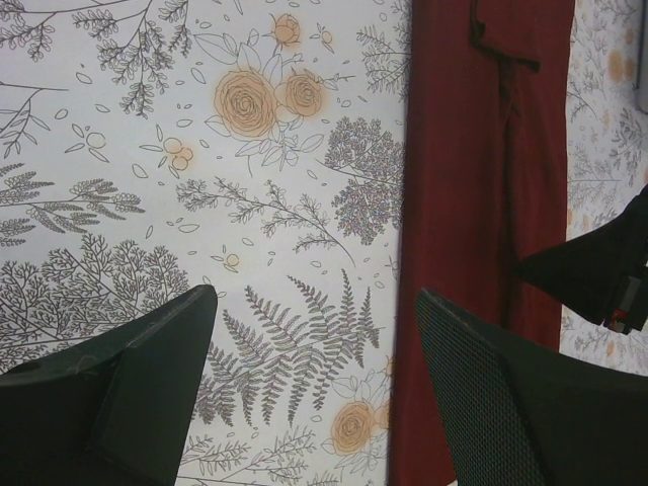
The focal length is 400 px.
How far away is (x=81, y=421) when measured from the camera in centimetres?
6.6

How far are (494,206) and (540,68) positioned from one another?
15.0 centimetres

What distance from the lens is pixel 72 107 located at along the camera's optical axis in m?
0.19

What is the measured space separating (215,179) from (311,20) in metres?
0.12

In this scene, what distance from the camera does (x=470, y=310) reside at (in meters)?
0.35

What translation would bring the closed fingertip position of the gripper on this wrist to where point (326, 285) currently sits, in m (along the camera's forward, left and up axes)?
(0.123, -0.009, -0.008)

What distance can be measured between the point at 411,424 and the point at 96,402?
11.67 inches

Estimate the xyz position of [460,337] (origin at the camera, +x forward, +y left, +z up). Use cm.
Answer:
(10.1, -3.7, -2.3)

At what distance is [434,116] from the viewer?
0.31 meters

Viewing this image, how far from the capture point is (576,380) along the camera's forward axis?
63 mm

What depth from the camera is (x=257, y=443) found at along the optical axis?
9.96 inches

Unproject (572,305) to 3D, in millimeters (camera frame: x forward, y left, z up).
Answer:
(319, -209, -48)

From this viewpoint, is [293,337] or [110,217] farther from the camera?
[293,337]

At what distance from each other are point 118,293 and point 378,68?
0.23 metres

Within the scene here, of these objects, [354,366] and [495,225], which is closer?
[354,366]

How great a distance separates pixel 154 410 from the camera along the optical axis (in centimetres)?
9.6

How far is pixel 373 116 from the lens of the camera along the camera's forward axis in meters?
0.28

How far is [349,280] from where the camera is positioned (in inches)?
11.17

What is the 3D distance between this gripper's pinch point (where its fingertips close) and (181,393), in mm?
57

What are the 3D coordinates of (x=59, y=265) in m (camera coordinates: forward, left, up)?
(0.189, 0.123, -0.009)

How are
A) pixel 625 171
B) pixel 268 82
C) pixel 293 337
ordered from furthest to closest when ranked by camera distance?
pixel 625 171 → pixel 293 337 → pixel 268 82

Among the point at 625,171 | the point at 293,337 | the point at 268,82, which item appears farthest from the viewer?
the point at 625,171

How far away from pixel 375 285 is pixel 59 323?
199 mm

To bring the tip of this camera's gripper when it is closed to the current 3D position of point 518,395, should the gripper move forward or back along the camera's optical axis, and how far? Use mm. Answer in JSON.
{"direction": "back", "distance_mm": 77}

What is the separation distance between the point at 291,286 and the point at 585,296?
9.21 inches

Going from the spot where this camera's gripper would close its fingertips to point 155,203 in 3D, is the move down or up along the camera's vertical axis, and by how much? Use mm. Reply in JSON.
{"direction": "up", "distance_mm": 41}

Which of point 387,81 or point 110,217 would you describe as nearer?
point 110,217
